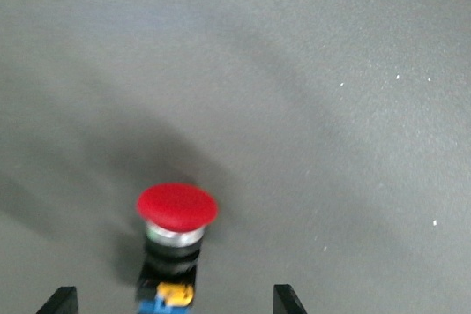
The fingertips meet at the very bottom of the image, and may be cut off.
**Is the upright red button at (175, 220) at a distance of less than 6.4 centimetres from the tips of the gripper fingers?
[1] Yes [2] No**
1

